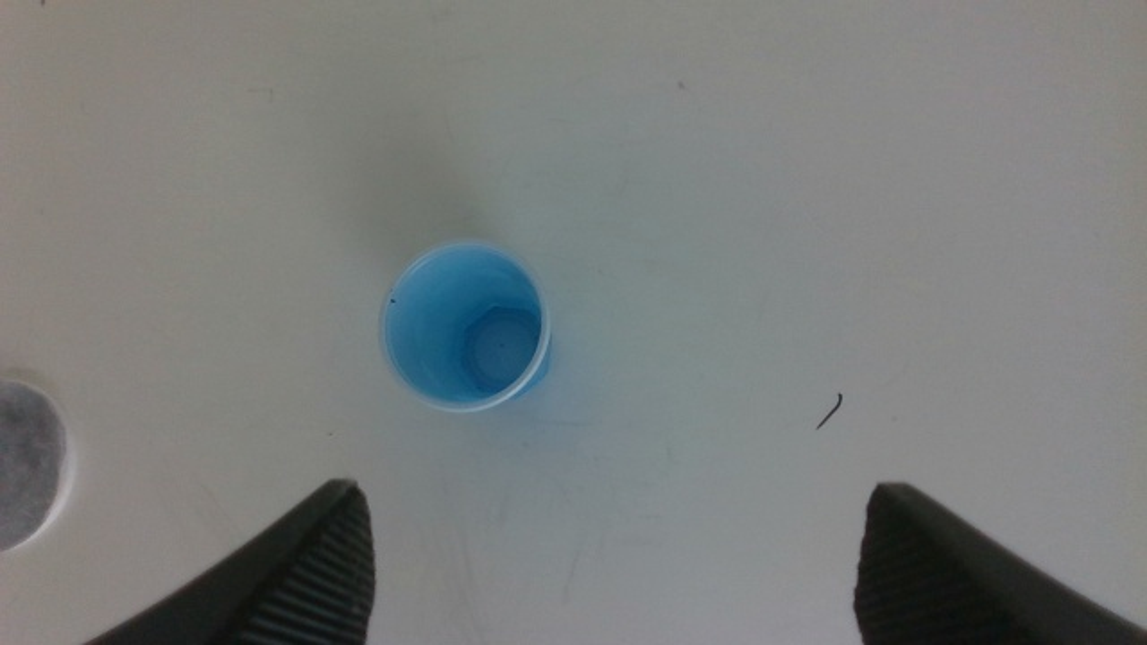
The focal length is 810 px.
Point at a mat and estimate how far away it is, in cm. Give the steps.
Location: (27, 459)
Opposite edges: (37, 389), (37, 536)
Size in the image = 536 − 389 = 147 px
True size ≈ 7.7 cm
Distance from the camera = focal length × true size ÷ size in the image = 810 × 7.7 ÷ 147 = 42.4 cm
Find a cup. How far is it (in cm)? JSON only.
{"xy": [468, 326], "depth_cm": 40.8}
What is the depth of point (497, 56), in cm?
44.0
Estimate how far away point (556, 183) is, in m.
0.425
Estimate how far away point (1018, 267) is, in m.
0.387
